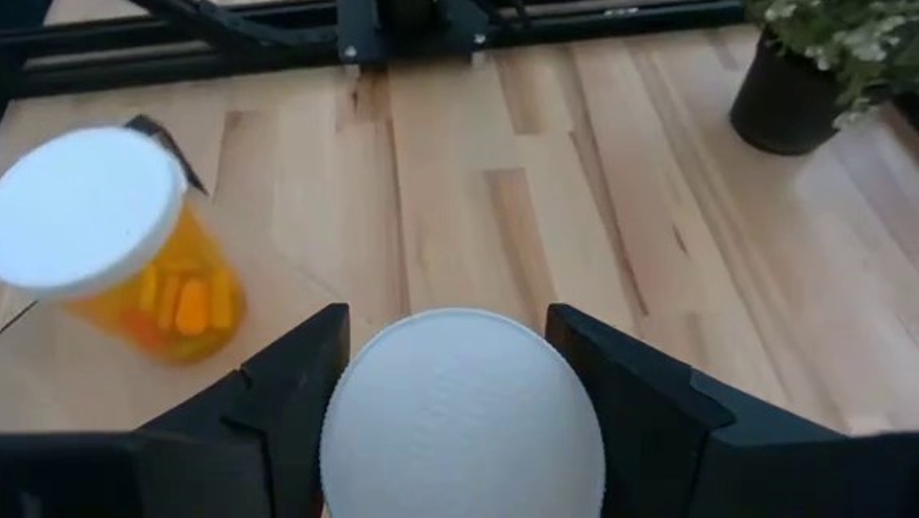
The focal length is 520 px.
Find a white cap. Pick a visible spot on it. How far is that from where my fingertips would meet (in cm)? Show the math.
Where the fingertips would meet: at (455, 321), depth ≈ 10.9 cm
White cap: at (78, 215), depth ≈ 11.7 cm
Ahead = object depth - fingertip depth = 11.7 - 10.9 = 0.8 cm
Right of the fingertips ≈ -8.5 cm
Down from the fingertips ≈ -2.2 cm
Total distance = sqrt(ahead^2 + right^2 + down^2) = sqrt(0.8^2 + (-8.5)^2 + (-2.2)^2) = 8.8 cm
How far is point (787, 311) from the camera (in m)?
0.316
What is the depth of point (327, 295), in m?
0.178
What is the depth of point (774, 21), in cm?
27.7
